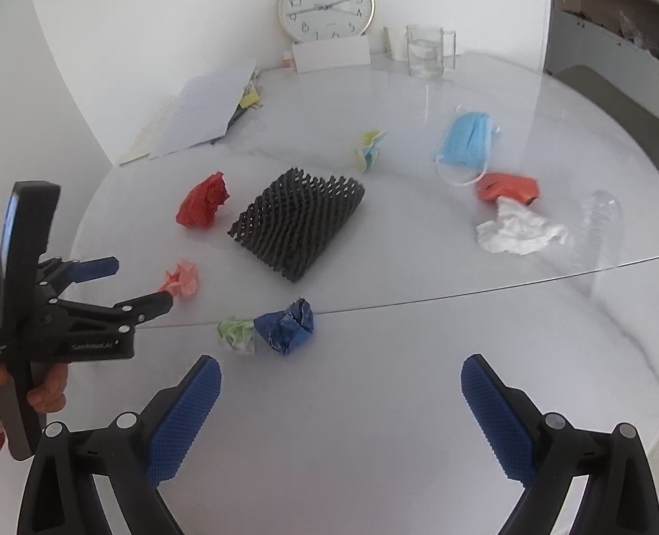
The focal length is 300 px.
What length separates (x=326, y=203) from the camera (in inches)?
11.89

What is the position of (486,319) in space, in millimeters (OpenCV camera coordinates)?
(136, 45, 231)

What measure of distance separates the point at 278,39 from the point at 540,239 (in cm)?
81.6

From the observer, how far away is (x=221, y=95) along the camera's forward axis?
0.549 m

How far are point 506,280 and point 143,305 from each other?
0.305 metres

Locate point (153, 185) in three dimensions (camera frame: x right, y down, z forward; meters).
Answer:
(-0.317, -0.149, 0.456)

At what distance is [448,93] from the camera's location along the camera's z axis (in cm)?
48.5

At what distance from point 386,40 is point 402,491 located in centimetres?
94.5

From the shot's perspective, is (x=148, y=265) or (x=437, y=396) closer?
(x=437, y=396)

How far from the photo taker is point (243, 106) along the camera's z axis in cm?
55.7

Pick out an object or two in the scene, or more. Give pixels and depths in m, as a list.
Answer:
- green scrap (237, 334): 0.237 m
- blue wad (285, 327): 0.236 m

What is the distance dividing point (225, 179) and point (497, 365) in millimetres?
414

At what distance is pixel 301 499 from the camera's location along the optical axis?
6.84 inches

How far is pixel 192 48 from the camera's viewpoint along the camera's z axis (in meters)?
0.634

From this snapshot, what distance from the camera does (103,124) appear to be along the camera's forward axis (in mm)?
764

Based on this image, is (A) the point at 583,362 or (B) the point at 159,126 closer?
(A) the point at 583,362

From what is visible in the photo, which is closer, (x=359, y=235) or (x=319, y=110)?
(x=359, y=235)

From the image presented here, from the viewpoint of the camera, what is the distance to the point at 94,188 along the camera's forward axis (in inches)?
32.53
